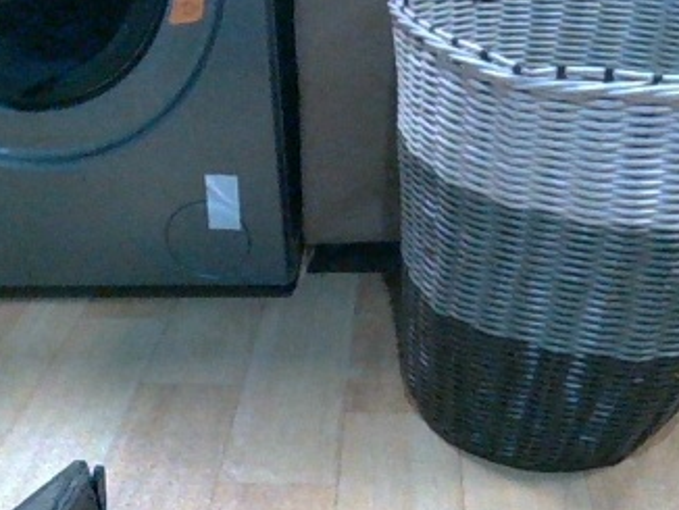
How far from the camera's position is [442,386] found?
84.6 centimetres

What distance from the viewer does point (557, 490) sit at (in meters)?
0.835

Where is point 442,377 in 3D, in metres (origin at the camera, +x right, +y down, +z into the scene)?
(0.105, 0.126, 0.841)

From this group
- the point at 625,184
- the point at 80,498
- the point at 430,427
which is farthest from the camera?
the point at 430,427

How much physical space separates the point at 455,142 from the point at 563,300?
6.60 inches

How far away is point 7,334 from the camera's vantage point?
1.088 m

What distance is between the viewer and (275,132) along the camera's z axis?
91.9 centimetres

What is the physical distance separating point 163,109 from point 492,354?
443 mm

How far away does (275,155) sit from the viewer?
0.925m

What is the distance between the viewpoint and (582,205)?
0.679 m

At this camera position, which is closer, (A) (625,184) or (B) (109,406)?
(A) (625,184)

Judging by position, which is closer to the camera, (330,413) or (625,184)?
(625,184)

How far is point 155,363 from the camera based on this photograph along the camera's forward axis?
3.379 ft

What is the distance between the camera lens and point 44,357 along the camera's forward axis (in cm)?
104.5

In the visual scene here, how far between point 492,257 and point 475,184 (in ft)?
0.222

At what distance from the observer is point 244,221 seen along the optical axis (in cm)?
95.9

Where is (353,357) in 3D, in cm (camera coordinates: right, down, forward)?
(1.7, 12.7, 102.4)

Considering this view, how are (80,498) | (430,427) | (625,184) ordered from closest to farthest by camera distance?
(80,498), (625,184), (430,427)

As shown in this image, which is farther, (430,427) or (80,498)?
(430,427)

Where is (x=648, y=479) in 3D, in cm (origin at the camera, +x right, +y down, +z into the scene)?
(32.2, 23.4, 84.6)

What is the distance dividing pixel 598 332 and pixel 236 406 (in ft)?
1.425

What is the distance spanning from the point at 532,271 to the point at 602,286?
6.1cm

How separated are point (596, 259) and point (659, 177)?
86mm
